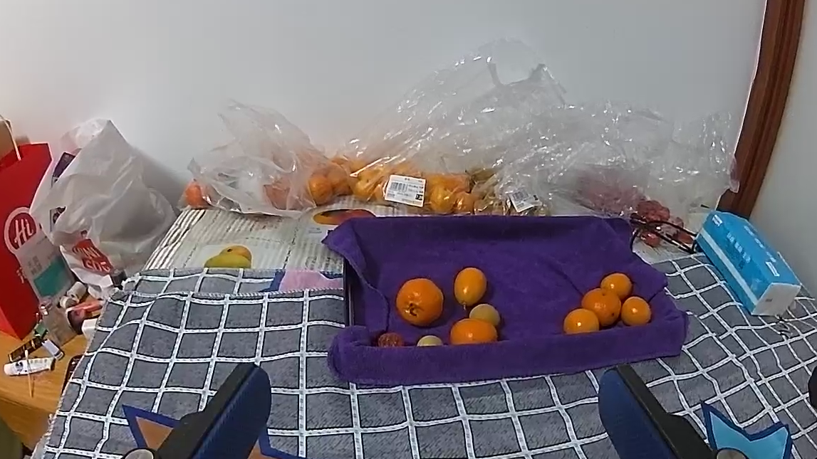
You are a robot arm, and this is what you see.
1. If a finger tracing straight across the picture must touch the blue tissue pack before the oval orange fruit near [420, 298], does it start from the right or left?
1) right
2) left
1
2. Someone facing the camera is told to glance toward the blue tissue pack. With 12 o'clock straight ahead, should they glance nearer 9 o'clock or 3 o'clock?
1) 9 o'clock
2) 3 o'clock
1
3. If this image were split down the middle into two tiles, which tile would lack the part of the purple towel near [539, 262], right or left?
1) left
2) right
1
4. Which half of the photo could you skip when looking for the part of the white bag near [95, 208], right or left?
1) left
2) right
2
